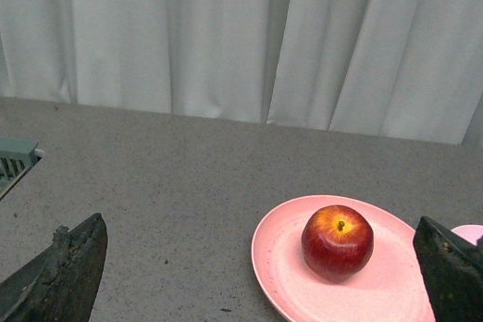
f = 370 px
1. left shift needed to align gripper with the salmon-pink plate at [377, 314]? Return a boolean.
false
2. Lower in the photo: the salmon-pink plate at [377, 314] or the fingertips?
the salmon-pink plate at [377, 314]
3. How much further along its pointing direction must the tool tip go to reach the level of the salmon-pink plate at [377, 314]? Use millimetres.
182 millimetres
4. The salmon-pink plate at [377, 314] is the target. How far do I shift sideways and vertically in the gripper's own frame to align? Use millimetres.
right by 157 millimetres, then down by 277 millimetres
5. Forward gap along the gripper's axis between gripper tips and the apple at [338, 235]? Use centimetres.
22.6 centimetres
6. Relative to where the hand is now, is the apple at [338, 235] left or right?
right
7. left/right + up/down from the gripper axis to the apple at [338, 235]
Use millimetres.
right by 115 millimetres, then down by 204 millimetres
